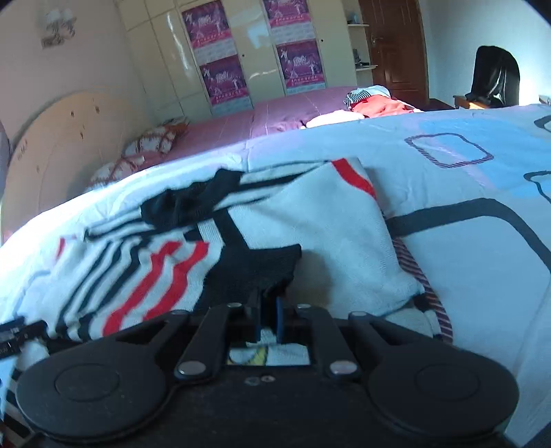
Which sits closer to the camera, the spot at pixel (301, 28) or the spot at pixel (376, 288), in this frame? the spot at pixel (376, 288)
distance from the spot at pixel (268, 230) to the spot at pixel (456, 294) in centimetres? ~17.0 cm
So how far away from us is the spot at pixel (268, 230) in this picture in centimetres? ~23.2 cm
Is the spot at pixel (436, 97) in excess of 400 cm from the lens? no
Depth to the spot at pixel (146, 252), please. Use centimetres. ~24.9 cm
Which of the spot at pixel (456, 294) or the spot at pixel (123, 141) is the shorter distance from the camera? the spot at pixel (456, 294)
